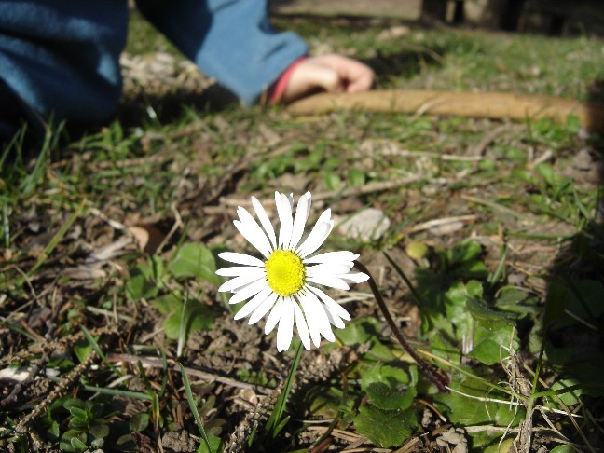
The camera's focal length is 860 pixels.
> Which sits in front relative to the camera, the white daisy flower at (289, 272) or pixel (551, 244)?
Looks like the white daisy flower at (289, 272).
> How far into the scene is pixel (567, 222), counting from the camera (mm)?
Close to 175 mm.
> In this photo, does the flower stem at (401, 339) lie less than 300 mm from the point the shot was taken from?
yes
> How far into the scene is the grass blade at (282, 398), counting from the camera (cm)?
The grass blade at (282, 398) sits about 13.5 cm away.
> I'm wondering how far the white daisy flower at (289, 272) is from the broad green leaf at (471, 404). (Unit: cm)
Around 3.6 cm.
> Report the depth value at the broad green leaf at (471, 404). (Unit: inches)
About 5.4 in.
